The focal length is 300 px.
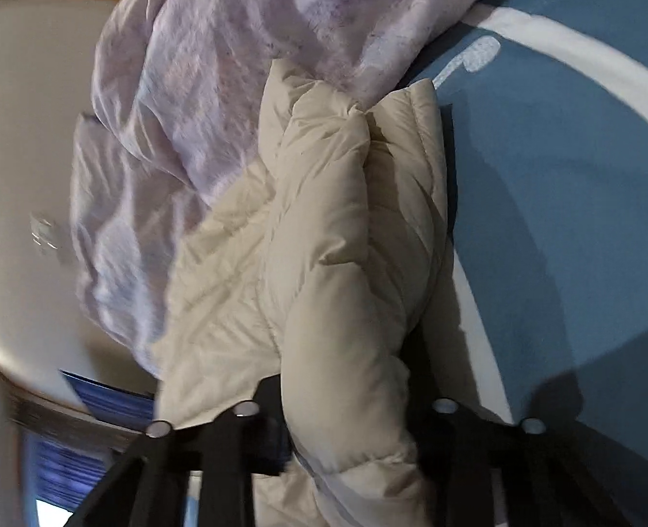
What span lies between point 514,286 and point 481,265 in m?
0.017

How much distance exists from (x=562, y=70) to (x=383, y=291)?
0.134 m

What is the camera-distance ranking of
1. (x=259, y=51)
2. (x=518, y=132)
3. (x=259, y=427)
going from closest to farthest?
(x=259, y=427)
(x=518, y=132)
(x=259, y=51)

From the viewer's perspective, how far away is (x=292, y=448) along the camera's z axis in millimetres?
74

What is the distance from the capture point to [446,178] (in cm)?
13.3

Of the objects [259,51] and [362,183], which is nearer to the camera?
[362,183]

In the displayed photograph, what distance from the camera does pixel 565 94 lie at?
3.19 inches

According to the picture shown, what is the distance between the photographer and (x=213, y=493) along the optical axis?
47 millimetres

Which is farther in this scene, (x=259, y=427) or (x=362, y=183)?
(x=362, y=183)

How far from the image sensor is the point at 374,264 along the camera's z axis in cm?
9.8

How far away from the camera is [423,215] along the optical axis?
4.30 inches

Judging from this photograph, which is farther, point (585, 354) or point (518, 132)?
point (518, 132)

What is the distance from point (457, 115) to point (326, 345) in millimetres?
140

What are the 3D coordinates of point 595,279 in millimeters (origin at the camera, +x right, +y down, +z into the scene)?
(81, 4, 62)

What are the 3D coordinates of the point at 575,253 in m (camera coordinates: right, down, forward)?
(0.080, -0.004, 0.071)

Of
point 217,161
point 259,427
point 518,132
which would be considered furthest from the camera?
point 217,161

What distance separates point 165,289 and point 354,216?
48.2 centimetres

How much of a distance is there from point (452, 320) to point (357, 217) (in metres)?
0.054

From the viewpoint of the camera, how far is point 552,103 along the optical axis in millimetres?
87

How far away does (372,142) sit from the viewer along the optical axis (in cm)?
12.6

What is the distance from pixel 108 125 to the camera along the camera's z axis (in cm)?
32.5

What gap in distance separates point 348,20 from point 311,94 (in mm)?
89

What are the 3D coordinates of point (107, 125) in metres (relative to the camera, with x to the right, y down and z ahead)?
(-0.325, -0.207, 0.324)
